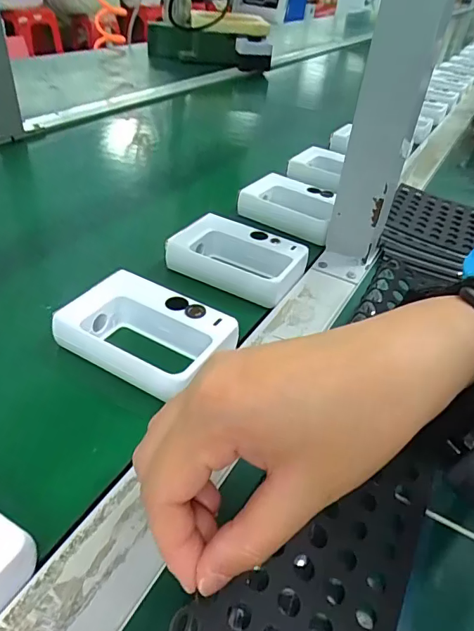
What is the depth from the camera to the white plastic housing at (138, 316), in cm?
27.7
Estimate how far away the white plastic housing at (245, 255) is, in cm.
35.6
